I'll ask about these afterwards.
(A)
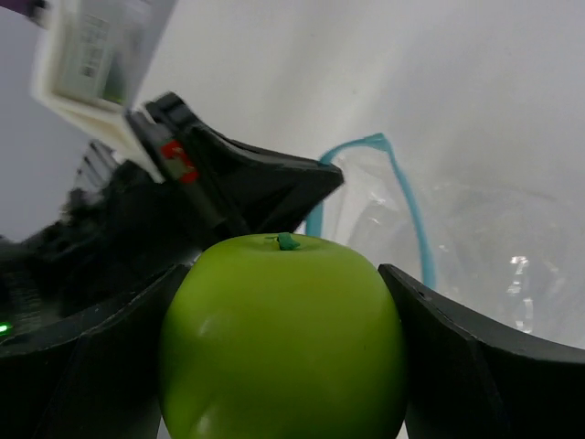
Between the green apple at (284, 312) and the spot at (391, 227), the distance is 0.247 m.
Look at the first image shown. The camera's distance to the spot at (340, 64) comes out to 0.356 m.
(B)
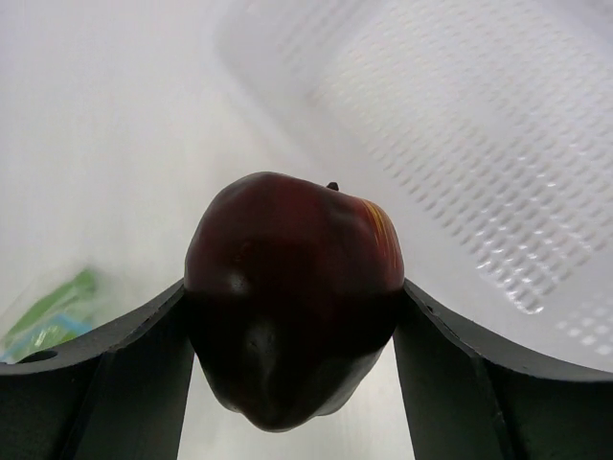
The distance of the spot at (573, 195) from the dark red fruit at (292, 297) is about 0.272 m.
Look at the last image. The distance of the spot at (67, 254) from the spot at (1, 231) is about 0.096 m.
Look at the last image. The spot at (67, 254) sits 0.391 m from the camera.
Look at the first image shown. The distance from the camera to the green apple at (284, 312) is 0.087 m.
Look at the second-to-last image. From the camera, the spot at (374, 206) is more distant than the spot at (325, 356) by 0.243 m.
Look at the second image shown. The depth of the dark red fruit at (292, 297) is 0.101 m.
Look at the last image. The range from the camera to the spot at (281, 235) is 0.103 m.
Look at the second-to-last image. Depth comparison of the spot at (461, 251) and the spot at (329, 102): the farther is the spot at (329, 102).
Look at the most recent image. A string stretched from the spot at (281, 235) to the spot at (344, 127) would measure 0.244 m.
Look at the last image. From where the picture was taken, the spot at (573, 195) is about 0.277 m away.
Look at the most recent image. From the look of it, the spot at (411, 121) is 0.310 m from the camera.
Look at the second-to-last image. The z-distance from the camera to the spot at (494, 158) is 0.273 m.
